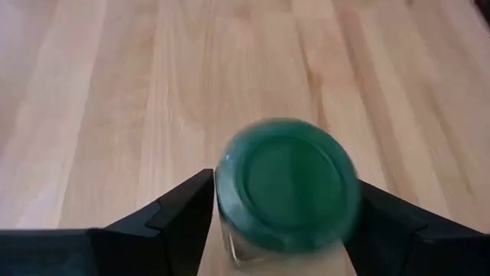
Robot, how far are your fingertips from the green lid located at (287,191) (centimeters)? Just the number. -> 3.9
